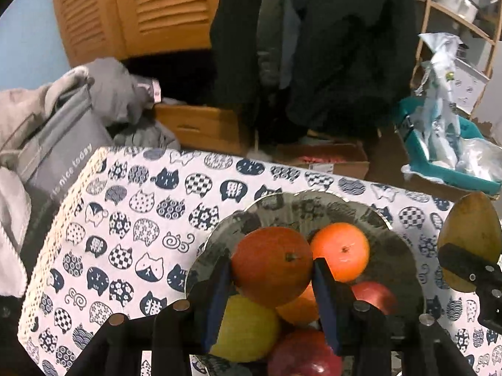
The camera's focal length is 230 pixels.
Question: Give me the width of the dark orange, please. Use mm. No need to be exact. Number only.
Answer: 40

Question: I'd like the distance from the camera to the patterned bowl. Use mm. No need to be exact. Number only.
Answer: 219

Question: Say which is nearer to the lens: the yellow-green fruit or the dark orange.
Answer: dark orange

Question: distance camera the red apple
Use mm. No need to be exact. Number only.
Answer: 149

